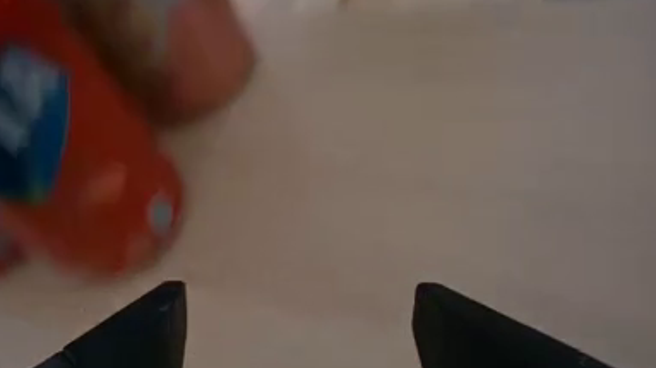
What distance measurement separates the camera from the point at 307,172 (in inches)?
8.26

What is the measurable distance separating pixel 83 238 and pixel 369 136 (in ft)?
0.359

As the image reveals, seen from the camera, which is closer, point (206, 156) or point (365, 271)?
point (365, 271)

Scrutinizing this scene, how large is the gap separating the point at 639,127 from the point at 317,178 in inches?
4.05

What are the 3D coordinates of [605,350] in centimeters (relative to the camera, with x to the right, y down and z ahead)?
(7.0, 4.2, 14.8)

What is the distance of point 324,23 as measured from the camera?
260 mm

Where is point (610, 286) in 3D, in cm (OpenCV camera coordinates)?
(7.5, 2.8, 15.8)

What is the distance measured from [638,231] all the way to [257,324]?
11.3cm

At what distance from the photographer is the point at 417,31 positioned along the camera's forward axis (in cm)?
23.9

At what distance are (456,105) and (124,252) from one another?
13.1 cm

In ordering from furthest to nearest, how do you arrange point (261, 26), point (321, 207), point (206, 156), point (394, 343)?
point (261, 26) > point (206, 156) > point (321, 207) > point (394, 343)

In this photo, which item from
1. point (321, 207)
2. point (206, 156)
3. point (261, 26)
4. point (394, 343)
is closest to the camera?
point (394, 343)

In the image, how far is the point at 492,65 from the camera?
21.7 centimetres

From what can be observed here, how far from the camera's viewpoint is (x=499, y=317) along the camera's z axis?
92 mm

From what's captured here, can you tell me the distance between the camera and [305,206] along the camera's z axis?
0.657 feet

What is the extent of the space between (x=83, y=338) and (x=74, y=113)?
100 millimetres

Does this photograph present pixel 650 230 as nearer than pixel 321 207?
Yes

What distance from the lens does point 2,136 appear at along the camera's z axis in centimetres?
14.1

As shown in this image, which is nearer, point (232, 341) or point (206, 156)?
point (232, 341)

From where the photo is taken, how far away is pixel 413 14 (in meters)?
0.247

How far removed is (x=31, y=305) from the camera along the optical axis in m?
0.206

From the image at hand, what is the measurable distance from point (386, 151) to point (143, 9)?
0.102 meters

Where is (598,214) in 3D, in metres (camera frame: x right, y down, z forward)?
(0.077, 0.009, 0.171)
